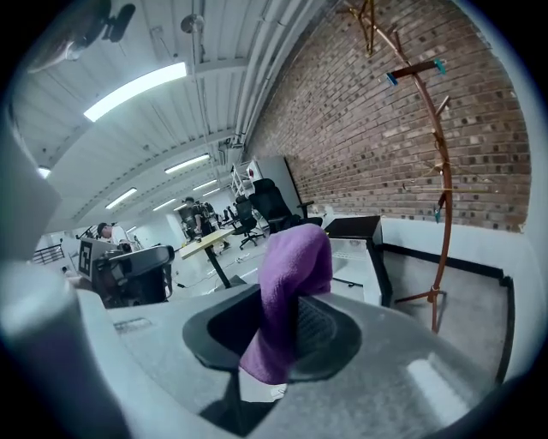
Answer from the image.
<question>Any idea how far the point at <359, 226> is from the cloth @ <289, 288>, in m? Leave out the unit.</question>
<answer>0.99</answer>
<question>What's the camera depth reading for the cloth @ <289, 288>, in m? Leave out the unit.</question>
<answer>0.09</answer>
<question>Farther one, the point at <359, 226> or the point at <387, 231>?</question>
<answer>point at <387, 231></answer>
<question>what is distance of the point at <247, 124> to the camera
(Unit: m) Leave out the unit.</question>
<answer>2.29</answer>
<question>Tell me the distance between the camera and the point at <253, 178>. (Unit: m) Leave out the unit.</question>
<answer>2.19</answer>
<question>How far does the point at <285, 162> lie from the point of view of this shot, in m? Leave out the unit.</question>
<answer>2.17</answer>
